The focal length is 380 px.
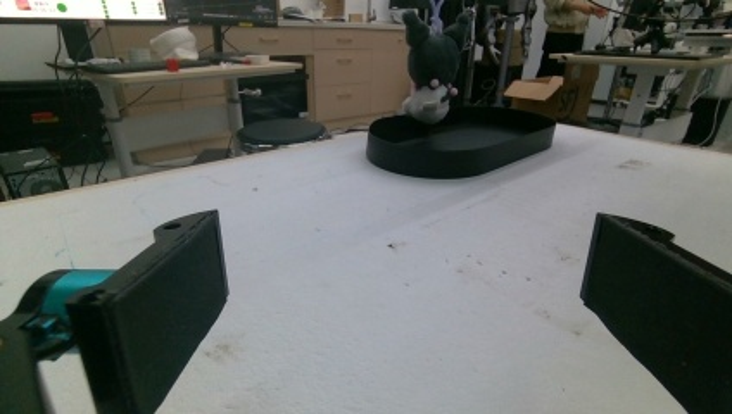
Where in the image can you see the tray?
(463, 144)

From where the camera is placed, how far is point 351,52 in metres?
2.891

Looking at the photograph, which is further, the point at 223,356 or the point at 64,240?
the point at 64,240

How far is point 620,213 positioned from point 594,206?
0.020 meters

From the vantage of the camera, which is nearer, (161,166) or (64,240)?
(64,240)

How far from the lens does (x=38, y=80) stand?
2.054 metres

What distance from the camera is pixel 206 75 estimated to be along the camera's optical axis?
134.7 centimetres

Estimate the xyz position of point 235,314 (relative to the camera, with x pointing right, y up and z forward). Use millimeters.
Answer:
(-68, -56, 195)

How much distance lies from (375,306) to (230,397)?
8.3 centimetres

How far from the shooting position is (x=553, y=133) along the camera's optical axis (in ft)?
1.578

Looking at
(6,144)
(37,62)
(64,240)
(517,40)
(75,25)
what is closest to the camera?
(64,240)

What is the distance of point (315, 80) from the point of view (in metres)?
2.791

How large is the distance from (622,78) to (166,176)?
3571mm

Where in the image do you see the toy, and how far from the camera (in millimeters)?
(429, 66), 446 millimeters

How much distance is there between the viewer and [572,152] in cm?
47.5

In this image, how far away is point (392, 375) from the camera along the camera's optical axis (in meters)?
0.163

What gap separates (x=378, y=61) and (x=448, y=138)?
9.116 feet

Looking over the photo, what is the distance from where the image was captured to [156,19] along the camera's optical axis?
4.912 ft

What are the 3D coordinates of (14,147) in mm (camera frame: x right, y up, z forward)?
(-1898, 322, 2008)
